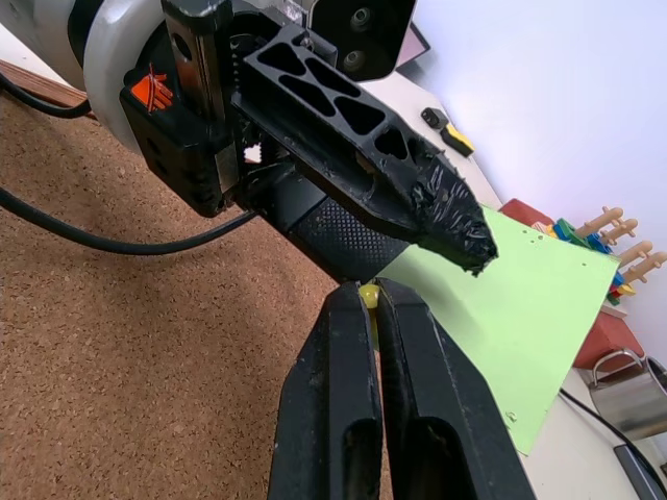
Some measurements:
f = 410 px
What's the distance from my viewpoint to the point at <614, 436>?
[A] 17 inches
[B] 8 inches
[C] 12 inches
[A]
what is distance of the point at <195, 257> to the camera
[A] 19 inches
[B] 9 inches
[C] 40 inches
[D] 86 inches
[B]
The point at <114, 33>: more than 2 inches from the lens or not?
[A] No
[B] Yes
[B]
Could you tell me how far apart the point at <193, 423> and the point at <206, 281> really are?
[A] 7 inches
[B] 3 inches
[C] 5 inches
[B]
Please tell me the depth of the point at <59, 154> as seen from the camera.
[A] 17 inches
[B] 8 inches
[B]
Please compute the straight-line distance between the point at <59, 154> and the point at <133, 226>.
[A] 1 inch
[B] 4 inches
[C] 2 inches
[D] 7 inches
[C]
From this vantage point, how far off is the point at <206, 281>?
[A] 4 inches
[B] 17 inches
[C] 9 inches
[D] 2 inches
[C]
